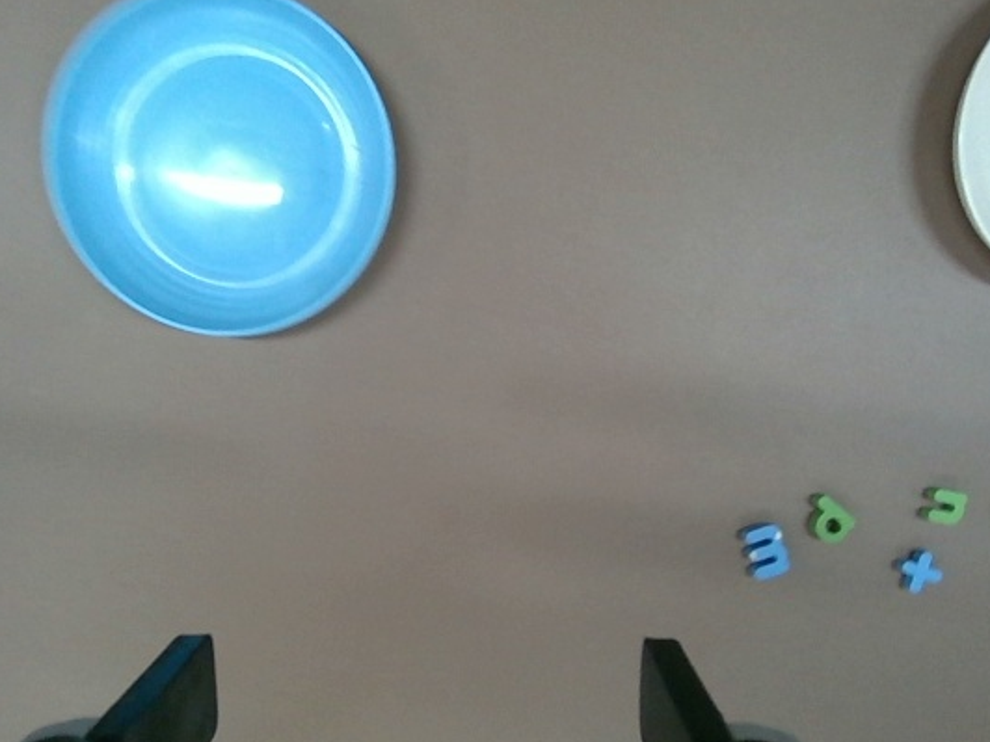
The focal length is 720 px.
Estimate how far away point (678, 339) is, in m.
0.471
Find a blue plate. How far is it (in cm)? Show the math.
Location: (218, 153)
Edges: (43, 157), (395, 157)
Span in pixels = 395 - 43 = 352 px
Physical span ~ 20.1 cm
Distance = focal length * physical span / span in pixels = 720 * 20.1 / 352 = 41.1 cm
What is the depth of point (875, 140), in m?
0.456
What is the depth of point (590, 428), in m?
0.478
